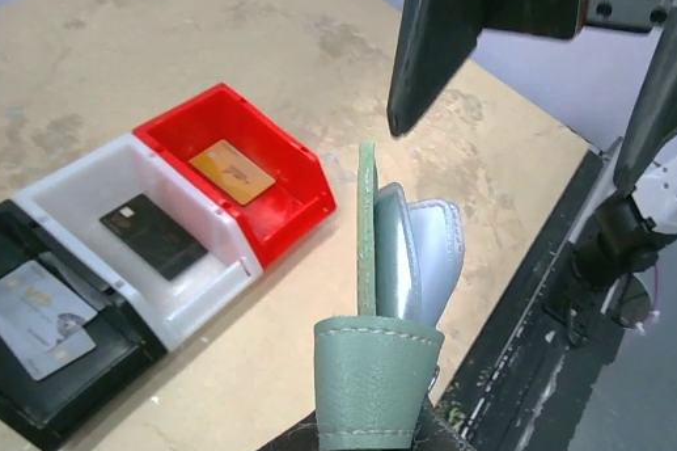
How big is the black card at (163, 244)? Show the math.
Real size ≈ 10.0 cm
Endpoints: (120, 206), (189, 266)
Apparent size = √((189 - 120)² + (266 - 206)²) = 91 px
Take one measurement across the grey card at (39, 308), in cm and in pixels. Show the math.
Real size ≈ 8.5 cm
Endpoints: (3, 278), (71, 334)
Apparent size = √((71 - 3)² + (334 - 278)²) = 88 px
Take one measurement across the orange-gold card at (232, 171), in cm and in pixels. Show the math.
Real size ≈ 8.5 cm
Endpoints: (206, 150), (260, 193)
Apparent size = √((260 - 206)² + (193 - 150)²) = 69 px
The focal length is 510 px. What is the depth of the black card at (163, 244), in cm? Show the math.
Depth = focal length × real size / apparent size = 510 × 10.0 / 91 = 56.0 cm
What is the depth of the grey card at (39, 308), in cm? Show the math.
Depth = focal length × real size / apparent size = 510 × 8.5 / 88 = 49.3 cm
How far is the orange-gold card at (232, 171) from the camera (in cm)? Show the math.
Depth = focal length × real size / apparent size = 510 × 8.5 / 69 = 62.8 cm
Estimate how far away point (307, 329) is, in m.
0.54
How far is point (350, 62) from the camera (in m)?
0.75
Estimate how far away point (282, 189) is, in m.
0.61
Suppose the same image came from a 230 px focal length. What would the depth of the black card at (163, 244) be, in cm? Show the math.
Depth = focal length × real size / apparent size = 230 × 10.0 / 91 = 25.3 cm
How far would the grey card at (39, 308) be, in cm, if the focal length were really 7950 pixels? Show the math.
Depth = focal length × real size / apparent size = 7950 × 8.5 / 88 = 767.9 cm
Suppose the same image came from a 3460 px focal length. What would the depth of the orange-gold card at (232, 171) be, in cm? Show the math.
Depth = focal length × real size / apparent size = 3460 × 8.5 / 69 = 426.2 cm
